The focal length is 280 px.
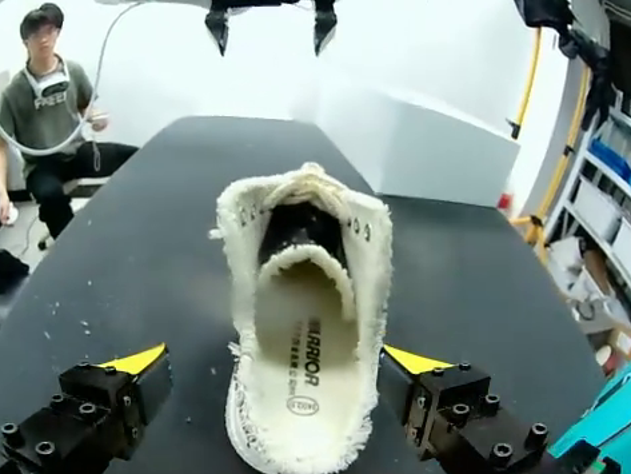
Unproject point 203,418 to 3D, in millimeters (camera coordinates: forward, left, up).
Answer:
(128, 62, -105)

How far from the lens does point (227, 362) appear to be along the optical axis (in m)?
0.163

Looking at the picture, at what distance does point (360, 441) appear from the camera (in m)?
0.104

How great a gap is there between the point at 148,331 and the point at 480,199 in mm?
537

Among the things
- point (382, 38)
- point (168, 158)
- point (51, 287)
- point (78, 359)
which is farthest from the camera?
point (382, 38)

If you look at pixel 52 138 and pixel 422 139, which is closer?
pixel 422 139

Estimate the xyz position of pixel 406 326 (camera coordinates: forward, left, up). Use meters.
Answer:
(0.215, -0.076, -0.071)

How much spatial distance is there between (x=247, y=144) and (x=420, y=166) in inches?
11.95

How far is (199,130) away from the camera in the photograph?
545 mm

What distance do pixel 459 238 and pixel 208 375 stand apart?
340 millimetres

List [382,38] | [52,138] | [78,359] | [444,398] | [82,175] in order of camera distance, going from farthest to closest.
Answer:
[382,38]
[82,175]
[52,138]
[78,359]
[444,398]

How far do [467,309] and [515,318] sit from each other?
0.240 ft

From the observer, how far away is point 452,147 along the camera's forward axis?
379 millimetres

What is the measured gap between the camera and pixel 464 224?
0.387 meters

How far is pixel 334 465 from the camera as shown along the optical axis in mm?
93

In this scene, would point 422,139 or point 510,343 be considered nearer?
point 510,343

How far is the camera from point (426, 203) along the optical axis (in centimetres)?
41.4

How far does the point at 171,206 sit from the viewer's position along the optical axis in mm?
294

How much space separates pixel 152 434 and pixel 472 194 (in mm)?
539

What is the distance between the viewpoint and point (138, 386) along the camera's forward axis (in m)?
0.070

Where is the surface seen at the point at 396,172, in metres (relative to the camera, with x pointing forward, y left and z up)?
(0.390, -0.119, 0.093)

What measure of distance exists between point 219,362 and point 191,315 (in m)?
0.045

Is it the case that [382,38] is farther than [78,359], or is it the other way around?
[382,38]
